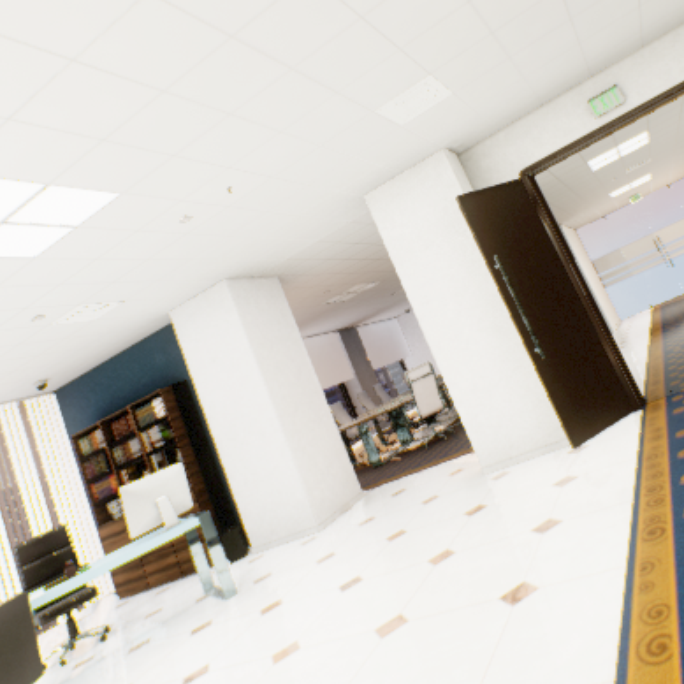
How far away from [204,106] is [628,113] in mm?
3785

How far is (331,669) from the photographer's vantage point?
3089mm

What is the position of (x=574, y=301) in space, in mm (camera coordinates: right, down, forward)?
(2207, -389, 5093)

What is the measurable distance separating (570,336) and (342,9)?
3.53m

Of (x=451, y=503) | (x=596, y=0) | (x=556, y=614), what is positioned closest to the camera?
(x=556, y=614)

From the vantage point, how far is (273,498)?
681 cm

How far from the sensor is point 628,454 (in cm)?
398

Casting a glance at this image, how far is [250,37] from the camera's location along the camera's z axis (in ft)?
8.92

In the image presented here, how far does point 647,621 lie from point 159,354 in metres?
6.97

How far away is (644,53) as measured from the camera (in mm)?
4516

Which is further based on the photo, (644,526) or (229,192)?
(229,192)

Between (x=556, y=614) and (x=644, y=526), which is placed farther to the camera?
(x=644, y=526)

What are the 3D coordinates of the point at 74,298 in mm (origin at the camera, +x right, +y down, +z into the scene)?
(-2415, -456, 5539)

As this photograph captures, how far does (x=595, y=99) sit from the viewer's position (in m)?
4.75

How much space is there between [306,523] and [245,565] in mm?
756

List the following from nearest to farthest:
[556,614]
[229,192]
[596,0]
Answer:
[556,614]
[596,0]
[229,192]

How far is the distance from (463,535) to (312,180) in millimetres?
3044

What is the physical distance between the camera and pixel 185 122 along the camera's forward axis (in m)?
3.28

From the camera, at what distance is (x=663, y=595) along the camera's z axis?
2.19 m

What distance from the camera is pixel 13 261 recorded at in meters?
4.31

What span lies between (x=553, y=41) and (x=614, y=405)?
319cm

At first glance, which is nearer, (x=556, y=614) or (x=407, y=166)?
(x=556, y=614)

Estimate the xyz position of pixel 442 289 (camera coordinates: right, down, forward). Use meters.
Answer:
(1.00, -0.54, 5.43)
